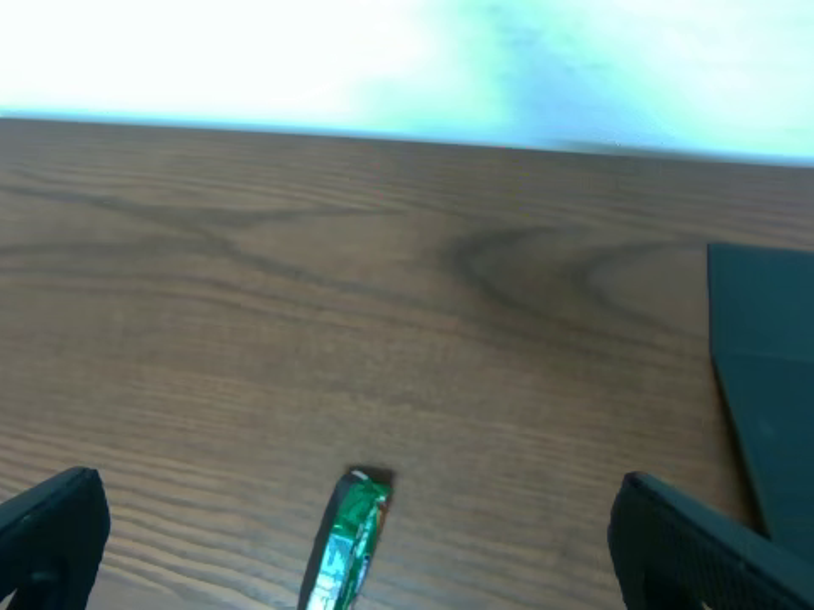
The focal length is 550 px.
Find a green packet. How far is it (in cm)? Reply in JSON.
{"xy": [351, 526], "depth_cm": 32.2}
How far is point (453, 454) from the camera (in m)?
0.353
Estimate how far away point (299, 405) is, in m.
0.379
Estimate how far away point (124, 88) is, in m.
0.482
